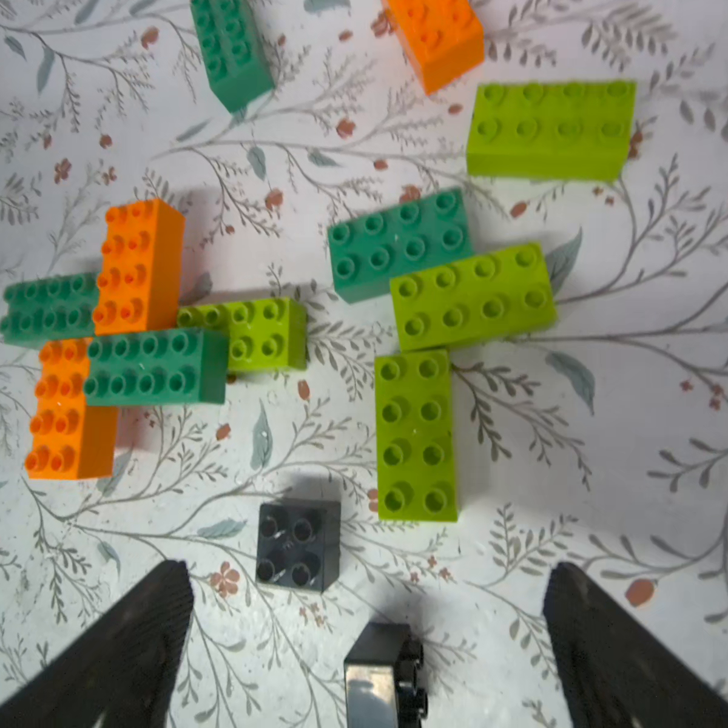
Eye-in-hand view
closest to cam between the orange brick at <144, 225> and the small black square brick at <298, 542>?
the small black square brick
What's the biggest dimension of the orange brick at <144, 225>? Round it.
0.06 metres
Please estimate the real-world length of the lime brick at <545, 130>, taking its longest visible dimension. Round it.
0.06 metres
What's the 3D distance the small black square brick at <298, 542> to the lime brick at <545, 130>? Round it.
0.19 metres
